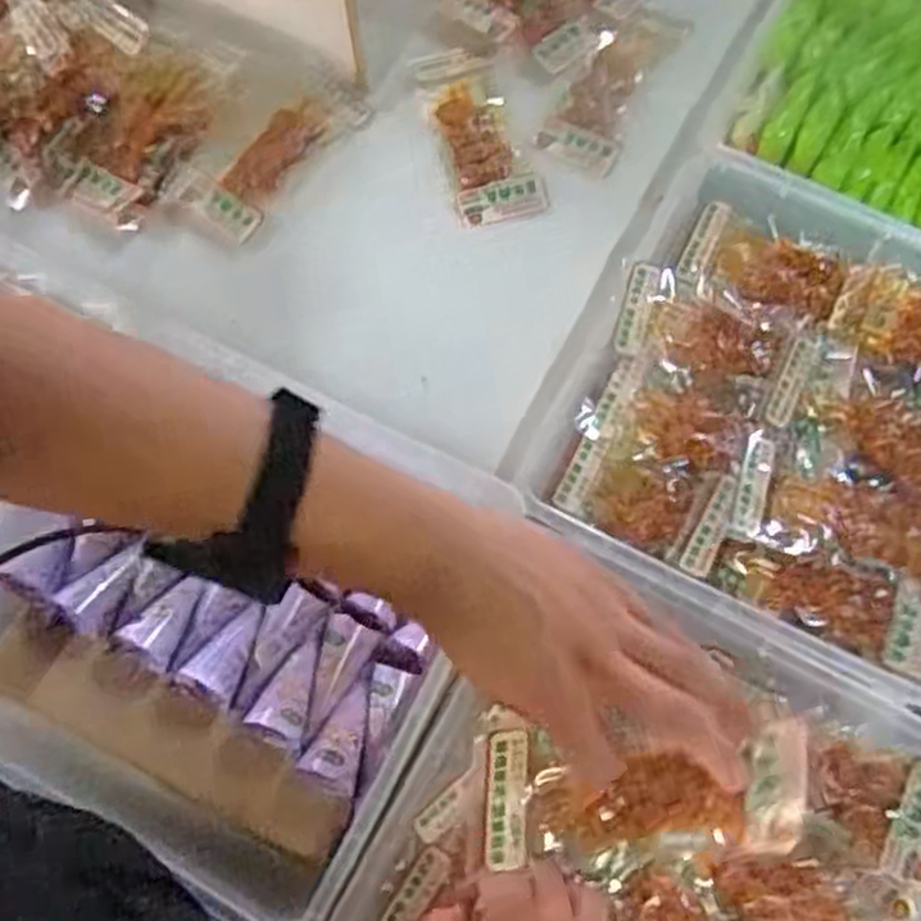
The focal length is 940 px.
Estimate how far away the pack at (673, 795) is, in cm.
45.2
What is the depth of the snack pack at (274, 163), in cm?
71.7
